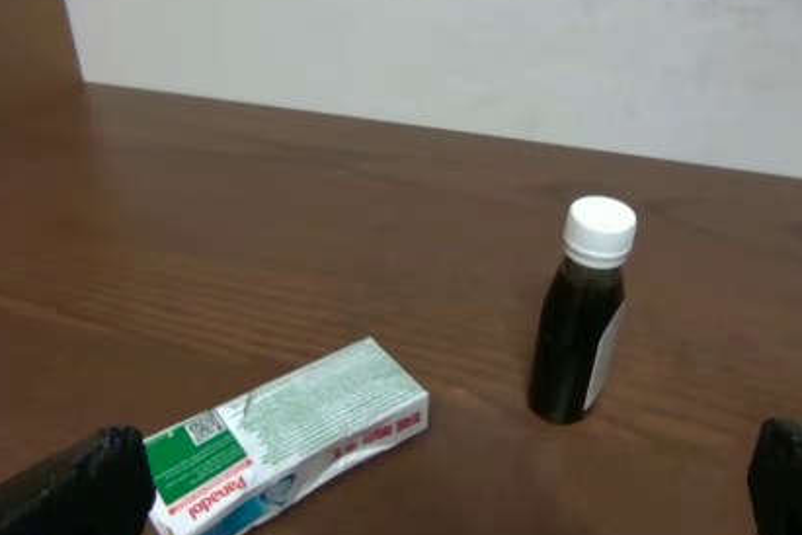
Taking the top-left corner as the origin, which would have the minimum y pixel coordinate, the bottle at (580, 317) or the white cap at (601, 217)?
the white cap

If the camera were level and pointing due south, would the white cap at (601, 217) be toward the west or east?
west

